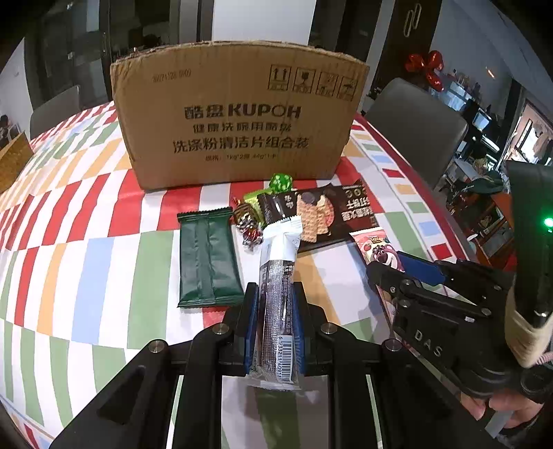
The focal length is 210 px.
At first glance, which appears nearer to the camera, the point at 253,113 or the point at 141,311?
the point at 141,311

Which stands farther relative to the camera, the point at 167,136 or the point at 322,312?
the point at 167,136

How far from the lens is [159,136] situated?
162mm

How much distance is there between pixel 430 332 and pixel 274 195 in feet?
0.523

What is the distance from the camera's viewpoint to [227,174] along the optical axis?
220 mm

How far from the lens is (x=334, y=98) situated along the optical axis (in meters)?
0.162

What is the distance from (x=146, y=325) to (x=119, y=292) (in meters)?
0.042

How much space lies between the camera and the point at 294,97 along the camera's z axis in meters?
0.158

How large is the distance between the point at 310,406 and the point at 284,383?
0.210 ft

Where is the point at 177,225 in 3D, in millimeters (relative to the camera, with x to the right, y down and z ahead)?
(-95, -10, 194)

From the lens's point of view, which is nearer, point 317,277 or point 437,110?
point 317,277

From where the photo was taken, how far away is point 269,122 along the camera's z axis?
176 millimetres

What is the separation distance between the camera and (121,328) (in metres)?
0.129

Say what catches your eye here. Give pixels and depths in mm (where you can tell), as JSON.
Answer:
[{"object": "brown box", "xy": [12, 159]}, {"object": "cardboard box", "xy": [238, 121], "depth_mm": 169}, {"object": "green packet", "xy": [207, 259], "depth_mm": 168}]

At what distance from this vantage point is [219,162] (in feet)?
0.670

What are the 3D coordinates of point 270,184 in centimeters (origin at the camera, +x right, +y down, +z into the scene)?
(-0.3, -5.3, 22.1)

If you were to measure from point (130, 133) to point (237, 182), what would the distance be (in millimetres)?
131

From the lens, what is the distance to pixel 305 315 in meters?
0.091
